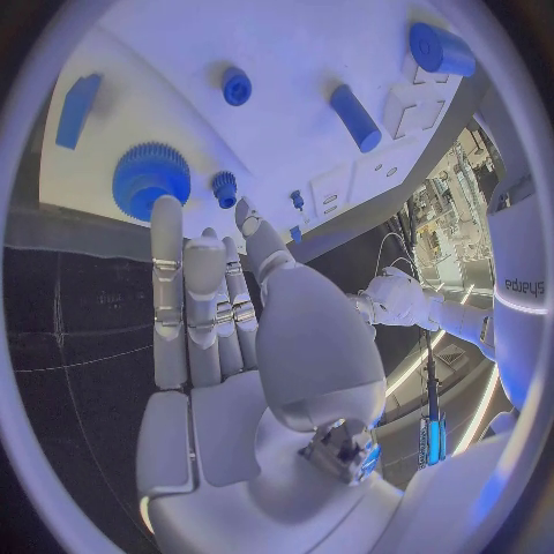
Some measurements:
Query: Find the distance between the point at column 301, row 195 and the camera. In inches, please. Just the number.
Result: 8.0
Query: Which is farther out, the small gear at column 224, row 186 or the blue gear at column 150, row 178?
Result: small gear
Query: Quick check: how far is the blue gear at column 150, row 178 from the point at column 184, row 184 in inches? Just the number.
Result: 1.1
